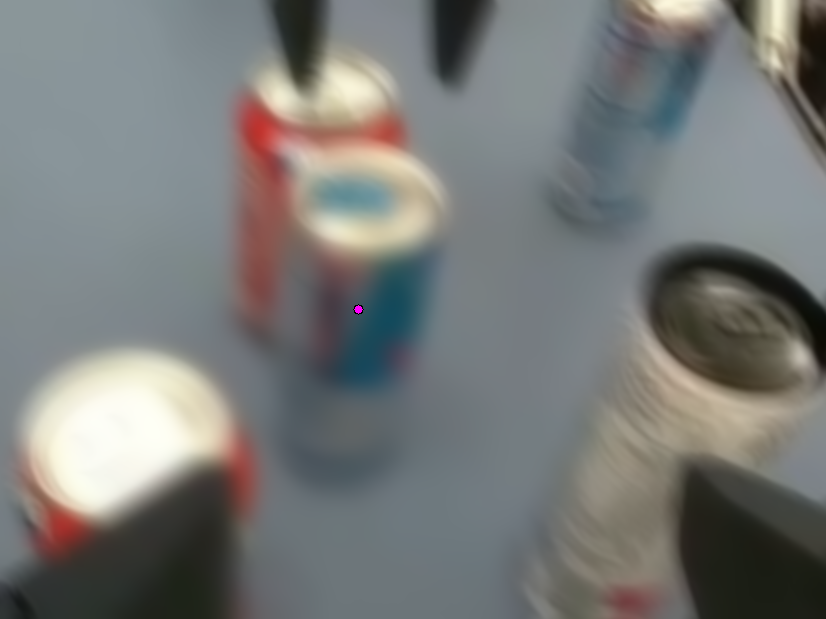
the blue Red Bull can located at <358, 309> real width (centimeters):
5.2
